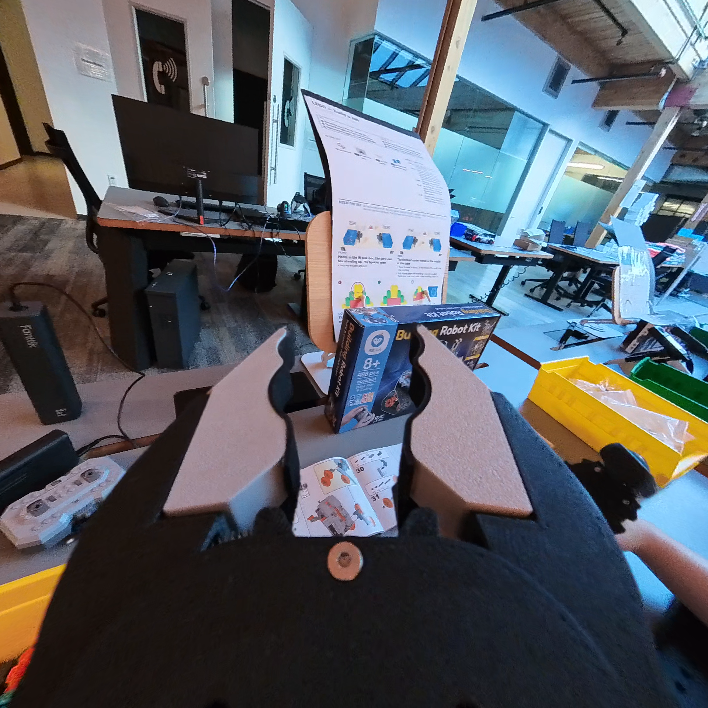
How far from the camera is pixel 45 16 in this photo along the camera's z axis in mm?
2556

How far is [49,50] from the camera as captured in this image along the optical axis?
104.35 inches

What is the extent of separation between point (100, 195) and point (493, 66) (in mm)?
5363

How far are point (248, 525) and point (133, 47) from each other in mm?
4607

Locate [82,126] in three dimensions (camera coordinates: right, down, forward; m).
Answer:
(-2.716, -2.277, 2.975)

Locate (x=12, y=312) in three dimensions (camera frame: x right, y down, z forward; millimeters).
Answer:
(-416, -51, 362)

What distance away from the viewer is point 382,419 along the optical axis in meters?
0.584

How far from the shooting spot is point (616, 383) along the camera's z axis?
736 mm

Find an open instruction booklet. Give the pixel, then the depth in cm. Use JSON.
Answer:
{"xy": [344, 494], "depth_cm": 42.6}

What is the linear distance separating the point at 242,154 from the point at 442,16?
4.006m

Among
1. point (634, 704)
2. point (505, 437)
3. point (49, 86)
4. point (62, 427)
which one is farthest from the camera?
point (49, 86)

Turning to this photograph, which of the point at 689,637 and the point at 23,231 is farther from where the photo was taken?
the point at 23,231

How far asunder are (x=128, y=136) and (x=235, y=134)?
0.411m

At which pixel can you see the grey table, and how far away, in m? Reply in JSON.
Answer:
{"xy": [344, 440], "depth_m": 0.528}

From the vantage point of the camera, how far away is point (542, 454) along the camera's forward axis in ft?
0.238

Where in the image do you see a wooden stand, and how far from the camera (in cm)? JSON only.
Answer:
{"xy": [319, 284], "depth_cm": 49.3}

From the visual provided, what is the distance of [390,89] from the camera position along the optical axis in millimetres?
3806

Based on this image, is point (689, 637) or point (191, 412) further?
point (689, 637)

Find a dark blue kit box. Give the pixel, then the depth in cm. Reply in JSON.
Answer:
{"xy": [367, 367], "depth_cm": 47.1}

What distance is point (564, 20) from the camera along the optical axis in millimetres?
4235

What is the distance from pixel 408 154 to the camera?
1.945 ft
